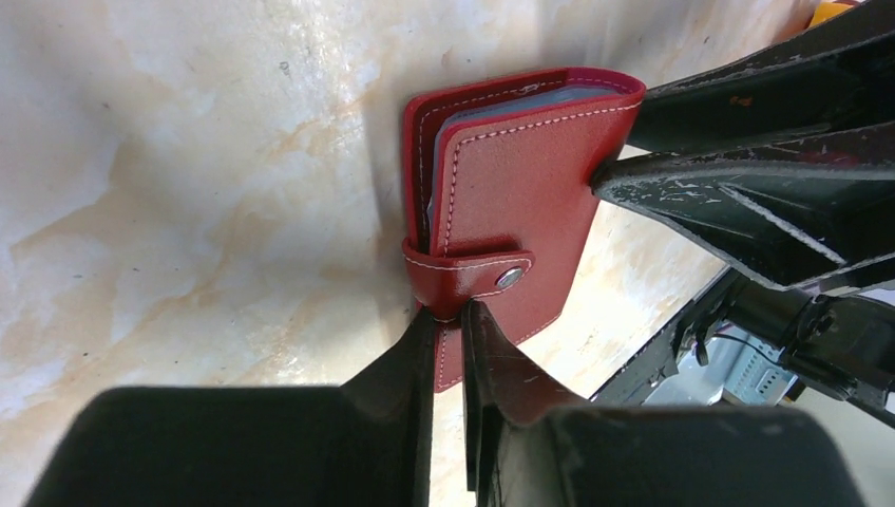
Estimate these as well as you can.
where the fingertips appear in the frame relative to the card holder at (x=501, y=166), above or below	below
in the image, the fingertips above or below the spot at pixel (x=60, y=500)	above
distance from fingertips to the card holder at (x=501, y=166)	52 mm
